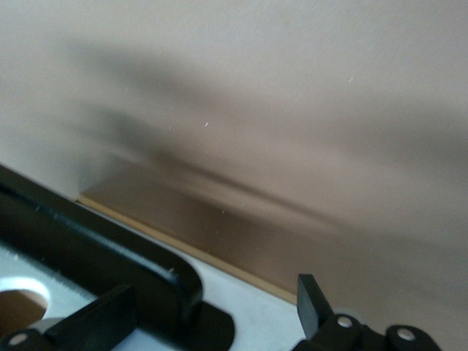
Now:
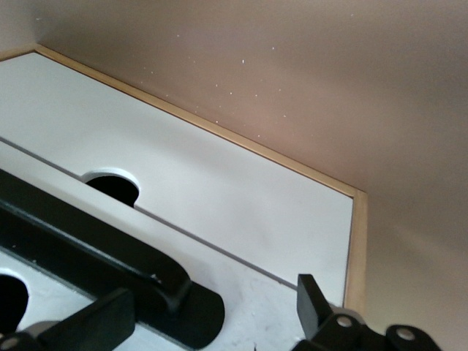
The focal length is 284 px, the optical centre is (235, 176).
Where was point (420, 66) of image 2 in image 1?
[342, 219]
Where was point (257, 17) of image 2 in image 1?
[231, 186]
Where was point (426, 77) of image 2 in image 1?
[349, 226]
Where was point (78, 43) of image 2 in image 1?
[110, 194]
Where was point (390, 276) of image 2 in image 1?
out of view
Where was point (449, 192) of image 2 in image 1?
[394, 311]
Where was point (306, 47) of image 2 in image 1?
[265, 205]
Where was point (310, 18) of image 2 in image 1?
[265, 189]
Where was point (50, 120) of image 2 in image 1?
hidden
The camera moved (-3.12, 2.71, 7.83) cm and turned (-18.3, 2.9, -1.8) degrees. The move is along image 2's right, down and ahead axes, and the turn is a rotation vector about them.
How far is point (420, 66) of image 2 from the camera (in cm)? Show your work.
In image 1: (342, 219)
Lens distortion: small
Without the rotation = (342, 219) rotated by (18.3, -2.9, 1.8) degrees = (326, 131)
Disparity in x = 326 - 420 = -94 px
Pixels from centre = 326 - 235 = 91 px
Depth = (focal length × move right - pixels from centre × move ahead) / disparity = (284 × (-3.12) - 91 × 7.83) / (-94) = (-886.08 - 712.53) / (-94) = -1598.61 / (-94) = 17.0 cm
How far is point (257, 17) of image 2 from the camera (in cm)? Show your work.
In image 1: (231, 186)
Lens distortion: small
Without the rotation = (231, 186) rotated by (18.3, -2.9, 1.8) degrees = (217, 93)
Disparity in y = 93 - 17 = 76 px
Pixels from centre = 93 - 176 = -83 px
Depth = (focal length × move down - pixels from centre × move ahead) / disparity = (284 × 2.71 - (-83) × 7.83) / 76 = (769.64 - (-649.89)) / 76 = 1419.53 / 76 = 18.7 cm
